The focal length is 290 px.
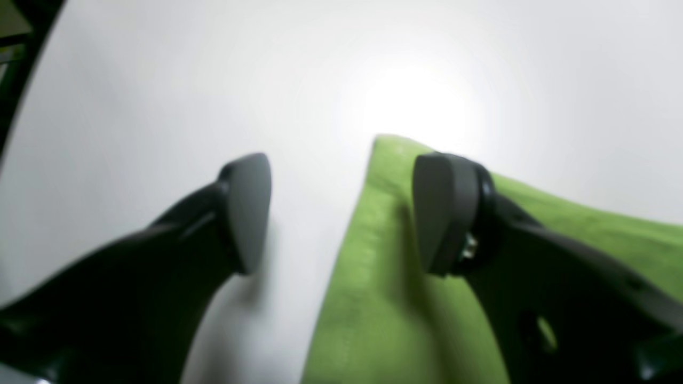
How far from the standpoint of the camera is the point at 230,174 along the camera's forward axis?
0.083 metres

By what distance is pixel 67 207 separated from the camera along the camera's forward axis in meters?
0.176

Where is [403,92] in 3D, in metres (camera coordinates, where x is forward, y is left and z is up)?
(0.162, -0.031, 0.057)

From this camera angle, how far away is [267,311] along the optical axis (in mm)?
148

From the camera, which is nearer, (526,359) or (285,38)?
(526,359)

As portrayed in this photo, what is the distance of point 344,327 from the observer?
0.452 feet

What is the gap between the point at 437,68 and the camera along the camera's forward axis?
0.162 m

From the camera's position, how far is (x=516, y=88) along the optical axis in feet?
0.508

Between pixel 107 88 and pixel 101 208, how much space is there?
0.264 ft

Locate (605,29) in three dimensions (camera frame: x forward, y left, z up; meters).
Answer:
(0.156, -0.141, 0.091)

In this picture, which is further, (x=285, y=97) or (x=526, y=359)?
(x=285, y=97)

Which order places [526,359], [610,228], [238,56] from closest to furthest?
[526,359] → [610,228] → [238,56]

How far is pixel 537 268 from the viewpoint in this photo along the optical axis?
0.065m

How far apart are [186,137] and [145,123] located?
0.103ft

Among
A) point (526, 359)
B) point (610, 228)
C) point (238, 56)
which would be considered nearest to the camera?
point (526, 359)

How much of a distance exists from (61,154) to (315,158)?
168 millimetres

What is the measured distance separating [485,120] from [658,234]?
0.306 ft

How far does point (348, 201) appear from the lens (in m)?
0.153

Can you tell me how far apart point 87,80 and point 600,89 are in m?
0.310

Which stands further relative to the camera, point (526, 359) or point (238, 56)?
point (238, 56)

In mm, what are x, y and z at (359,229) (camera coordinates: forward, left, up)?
(149, -6, -17)

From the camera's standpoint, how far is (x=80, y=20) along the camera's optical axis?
0.202 meters

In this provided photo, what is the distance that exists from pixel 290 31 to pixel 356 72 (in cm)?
5.1
